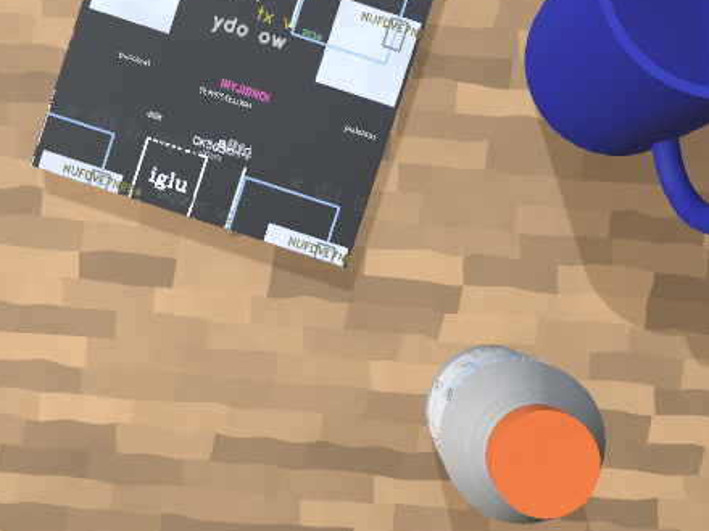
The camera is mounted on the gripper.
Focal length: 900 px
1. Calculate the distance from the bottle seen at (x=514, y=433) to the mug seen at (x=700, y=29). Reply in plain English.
The distance of the bottle seen at (x=514, y=433) from the mug seen at (x=700, y=29) is about 0.198 metres.
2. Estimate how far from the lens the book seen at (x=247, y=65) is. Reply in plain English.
In camera coordinates, the book seen at (x=247, y=65) has a depth of 0.344 metres.
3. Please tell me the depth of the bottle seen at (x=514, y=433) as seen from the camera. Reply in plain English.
The bottle seen at (x=514, y=433) is at a depth of 0.244 metres.
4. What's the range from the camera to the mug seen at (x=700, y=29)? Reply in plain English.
The mug seen at (x=700, y=29) appears at a camera distance of 0.353 metres.
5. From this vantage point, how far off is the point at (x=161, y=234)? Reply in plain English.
The point at (x=161, y=234) has a depth from the camera of 0.358 metres.
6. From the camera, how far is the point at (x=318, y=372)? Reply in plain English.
The distance from the camera to the point at (x=318, y=372) is 0.356 metres.
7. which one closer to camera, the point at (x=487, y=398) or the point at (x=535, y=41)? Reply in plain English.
Between the point at (x=487, y=398) and the point at (x=535, y=41), the one that comes first in depth is the point at (x=487, y=398).
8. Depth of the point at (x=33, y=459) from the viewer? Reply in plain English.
From the viewpoint of this photo, the point at (x=33, y=459) is 0.356 metres away.
